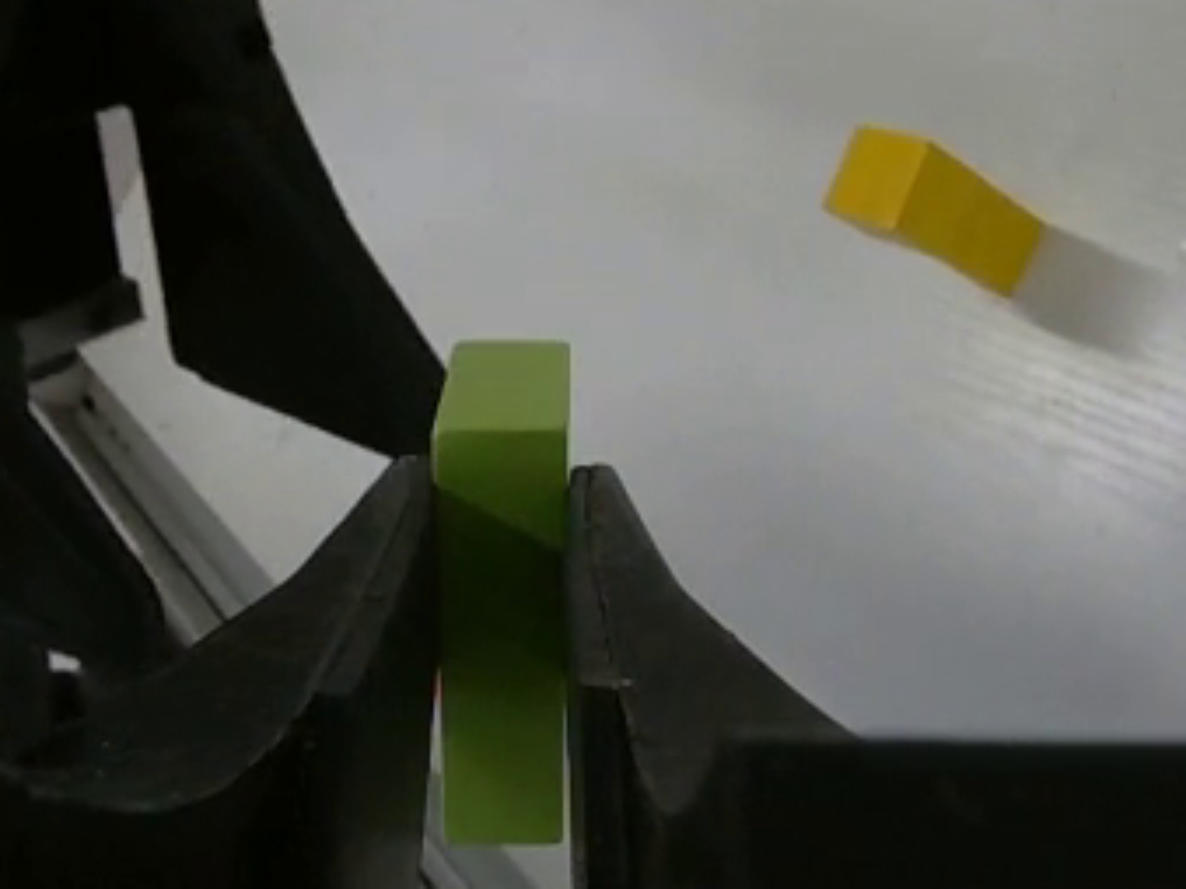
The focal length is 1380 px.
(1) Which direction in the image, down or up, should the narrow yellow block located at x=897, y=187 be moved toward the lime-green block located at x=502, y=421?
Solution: Down.
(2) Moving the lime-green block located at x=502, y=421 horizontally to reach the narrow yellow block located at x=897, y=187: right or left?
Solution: Right.
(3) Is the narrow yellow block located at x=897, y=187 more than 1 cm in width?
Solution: Yes.
